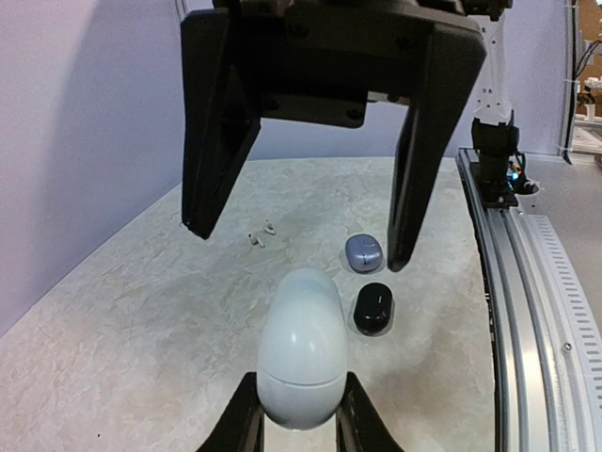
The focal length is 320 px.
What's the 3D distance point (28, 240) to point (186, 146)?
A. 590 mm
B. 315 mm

A

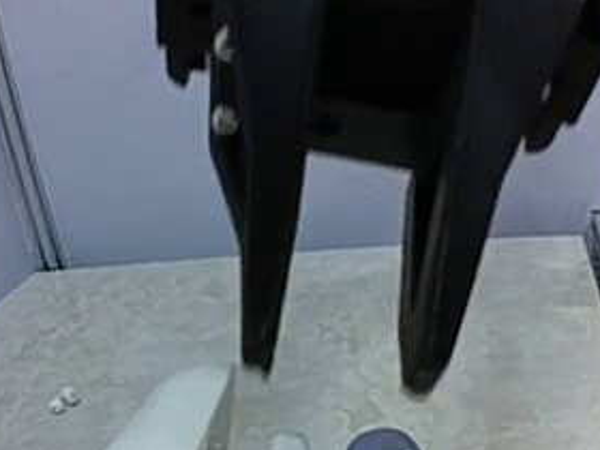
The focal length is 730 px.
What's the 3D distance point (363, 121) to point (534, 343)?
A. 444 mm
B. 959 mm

A

